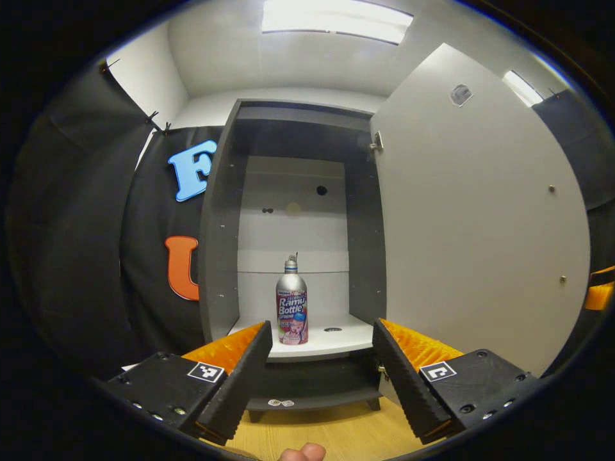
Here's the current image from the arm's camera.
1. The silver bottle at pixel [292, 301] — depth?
Approx. 36.6 centimetres.
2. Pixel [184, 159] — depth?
Approx. 83.6 centimetres.
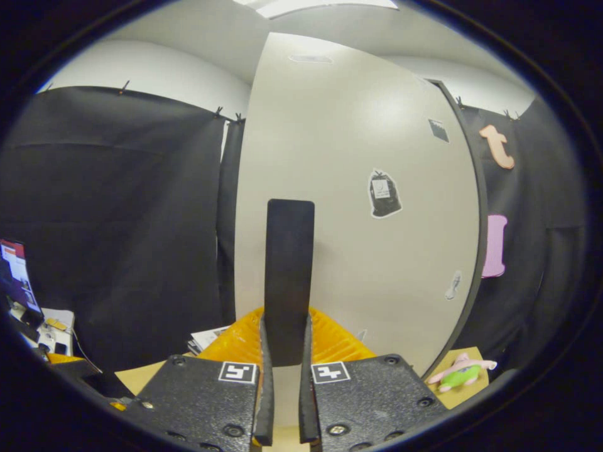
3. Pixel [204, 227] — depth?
Approx. 74.4 centimetres.
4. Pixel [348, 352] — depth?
Approx. 7.5 centimetres.
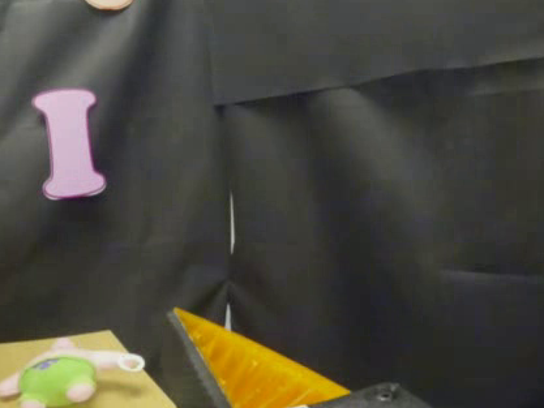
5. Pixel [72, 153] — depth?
Approx. 85.3 centimetres.
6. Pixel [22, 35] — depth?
Approx. 76.2 centimetres.
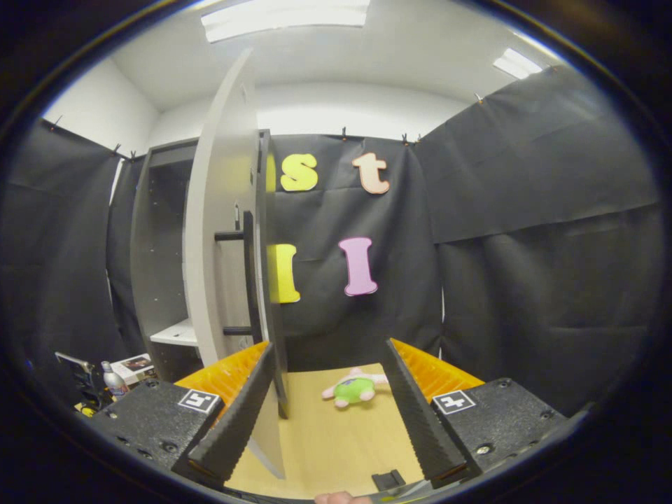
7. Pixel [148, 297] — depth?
Approx. 45.3 centimetres.
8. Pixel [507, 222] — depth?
Approx. 61.4 centimetres.
